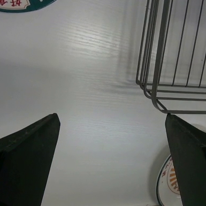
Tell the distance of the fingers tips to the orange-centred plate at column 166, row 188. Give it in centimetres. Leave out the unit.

36.6

